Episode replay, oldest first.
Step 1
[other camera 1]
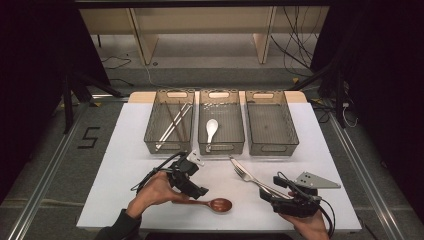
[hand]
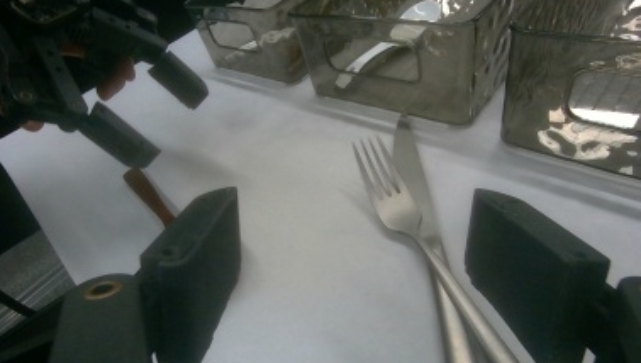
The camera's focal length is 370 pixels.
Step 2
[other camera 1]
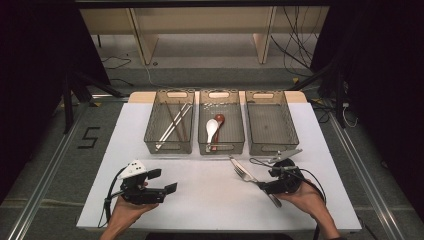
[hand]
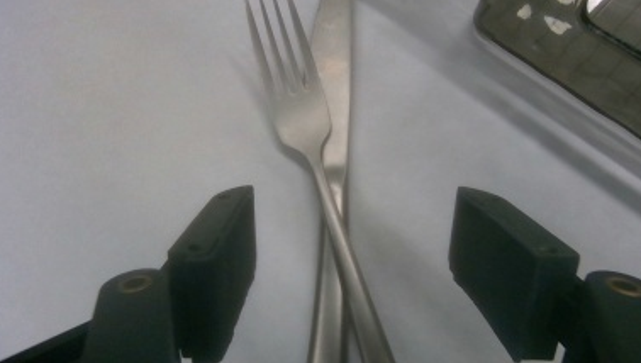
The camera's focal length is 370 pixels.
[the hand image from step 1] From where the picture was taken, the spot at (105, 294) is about 6 centimeters away.
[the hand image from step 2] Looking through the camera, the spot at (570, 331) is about 6 centimeters away.
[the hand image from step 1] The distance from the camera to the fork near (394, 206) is 23 centimeters.
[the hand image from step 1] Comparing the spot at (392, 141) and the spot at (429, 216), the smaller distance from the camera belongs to the spot at (429, 216).
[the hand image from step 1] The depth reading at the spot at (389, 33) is 24 centimeters.
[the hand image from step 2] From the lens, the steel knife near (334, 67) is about 16 centimeters away.
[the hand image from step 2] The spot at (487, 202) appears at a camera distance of 9 centimeters.
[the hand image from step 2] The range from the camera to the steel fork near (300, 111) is 16 centimeters.
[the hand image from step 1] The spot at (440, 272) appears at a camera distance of 18 centimeters.
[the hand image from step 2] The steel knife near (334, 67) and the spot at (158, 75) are 8 centimeters apart.
